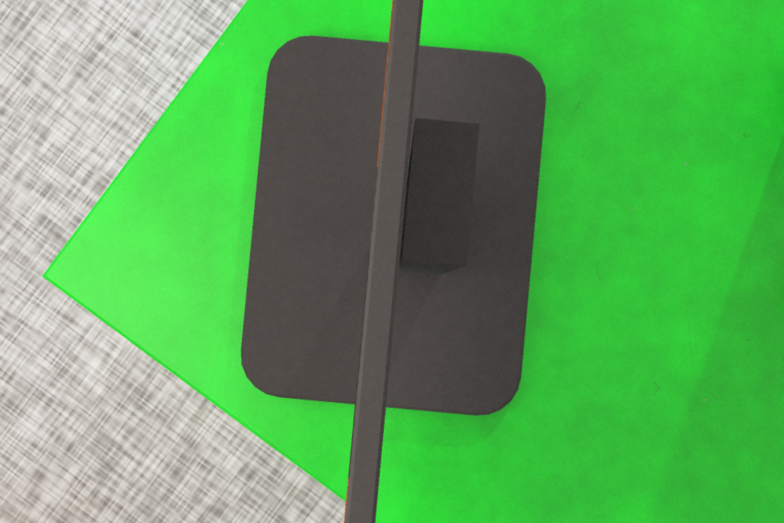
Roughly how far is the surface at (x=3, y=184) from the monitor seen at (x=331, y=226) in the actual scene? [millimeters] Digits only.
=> 749
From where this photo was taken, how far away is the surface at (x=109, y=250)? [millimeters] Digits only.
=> 759
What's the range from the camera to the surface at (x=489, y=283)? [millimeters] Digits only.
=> 748
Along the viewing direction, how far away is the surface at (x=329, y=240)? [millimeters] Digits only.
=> 749
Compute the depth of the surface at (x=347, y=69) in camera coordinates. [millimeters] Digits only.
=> 751
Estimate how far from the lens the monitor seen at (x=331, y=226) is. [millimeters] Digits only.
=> 749
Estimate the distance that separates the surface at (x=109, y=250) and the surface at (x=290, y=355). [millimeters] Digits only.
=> 129
